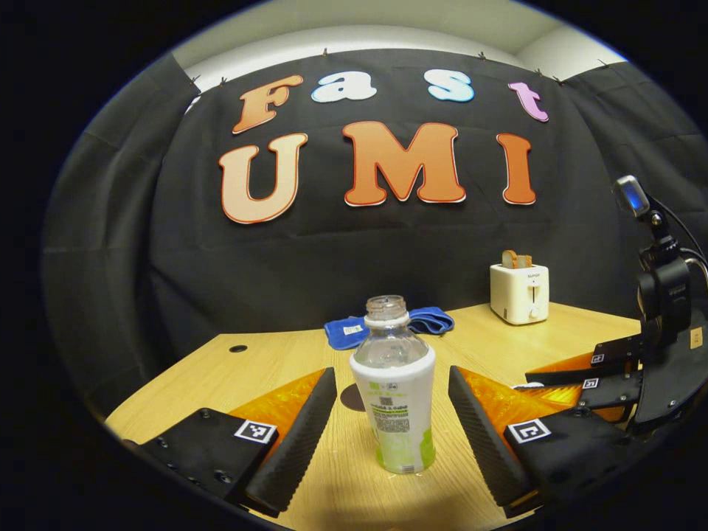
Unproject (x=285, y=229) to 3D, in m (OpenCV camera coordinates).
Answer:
(-0.200, -0.116, 0.658)

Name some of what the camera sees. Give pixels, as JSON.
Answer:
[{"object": "upright water bottle", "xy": [394, 391]}]

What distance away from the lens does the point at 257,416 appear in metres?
0.083

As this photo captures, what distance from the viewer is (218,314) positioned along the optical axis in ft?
2.302

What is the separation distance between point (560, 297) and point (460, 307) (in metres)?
0.441

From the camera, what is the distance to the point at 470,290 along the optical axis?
69.5 centimetres

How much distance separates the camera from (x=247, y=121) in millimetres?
682

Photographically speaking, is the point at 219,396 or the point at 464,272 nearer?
the point at 219,396

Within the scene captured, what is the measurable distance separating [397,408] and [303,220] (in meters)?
0.599

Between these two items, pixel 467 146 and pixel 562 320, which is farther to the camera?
pixel 467 146

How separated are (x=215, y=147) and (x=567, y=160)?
4.612ft

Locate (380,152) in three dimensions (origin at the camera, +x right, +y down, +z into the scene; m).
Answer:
(0.068, -0.379, 0.618)

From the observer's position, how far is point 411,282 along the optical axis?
681 mm

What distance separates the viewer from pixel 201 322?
702 millimetres

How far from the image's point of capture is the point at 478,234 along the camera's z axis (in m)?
0.651

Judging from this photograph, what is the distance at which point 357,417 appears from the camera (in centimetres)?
27.8

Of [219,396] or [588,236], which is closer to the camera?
[219,396]

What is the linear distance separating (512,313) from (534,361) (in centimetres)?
22.1
